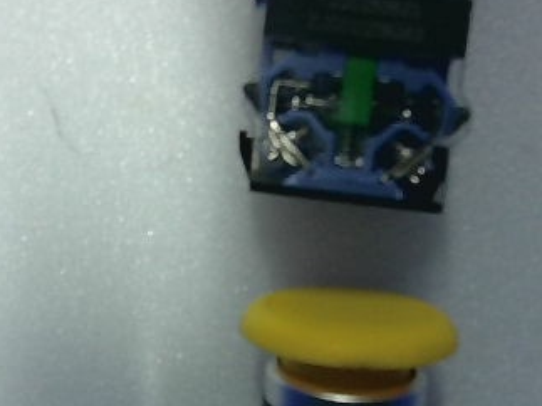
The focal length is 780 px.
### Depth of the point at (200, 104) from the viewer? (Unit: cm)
about 15.6 cm

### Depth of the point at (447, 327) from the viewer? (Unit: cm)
about 14.8 cm

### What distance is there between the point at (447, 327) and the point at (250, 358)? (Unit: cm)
about 4.1 cm

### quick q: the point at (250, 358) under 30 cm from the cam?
yes

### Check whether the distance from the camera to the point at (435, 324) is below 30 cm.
yes

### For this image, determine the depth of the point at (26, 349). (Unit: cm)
about 15.9 cm

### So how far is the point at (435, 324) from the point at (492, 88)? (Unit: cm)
about 4.8 cm

